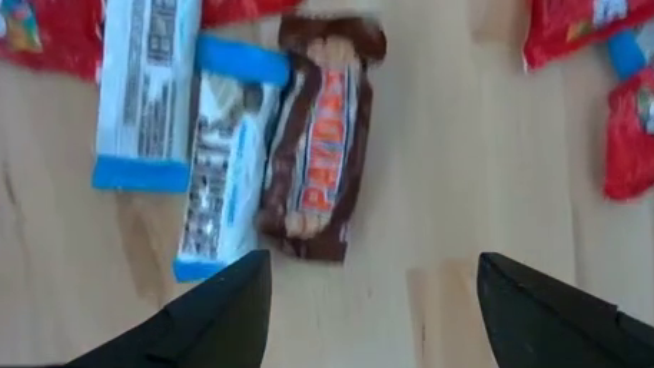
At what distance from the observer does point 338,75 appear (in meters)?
0.165

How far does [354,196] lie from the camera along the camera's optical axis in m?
0.177

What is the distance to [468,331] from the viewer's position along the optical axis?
218 mm

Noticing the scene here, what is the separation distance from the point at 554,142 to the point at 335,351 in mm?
138

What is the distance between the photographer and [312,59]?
16.6cm

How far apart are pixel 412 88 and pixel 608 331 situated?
5.61 inches

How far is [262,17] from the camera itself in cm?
17.8

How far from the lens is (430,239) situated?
20.7 cm

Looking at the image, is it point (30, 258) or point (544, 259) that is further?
point (544, 259)

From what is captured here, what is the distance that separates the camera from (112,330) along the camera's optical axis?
0.183 metres

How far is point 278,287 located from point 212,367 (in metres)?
0.128

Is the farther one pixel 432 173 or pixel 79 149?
pixel 432 173

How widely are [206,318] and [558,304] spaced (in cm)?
5.8

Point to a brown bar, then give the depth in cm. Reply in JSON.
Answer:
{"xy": [319, 136], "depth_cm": 16.7}

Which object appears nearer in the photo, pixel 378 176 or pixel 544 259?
pixel 378 176

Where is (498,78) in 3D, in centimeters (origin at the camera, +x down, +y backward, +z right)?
(-4.6, -20.3, 7.5)

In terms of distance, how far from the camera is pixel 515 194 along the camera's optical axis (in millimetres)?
213

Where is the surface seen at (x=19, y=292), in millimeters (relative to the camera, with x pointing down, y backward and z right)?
(41, -174, -116)
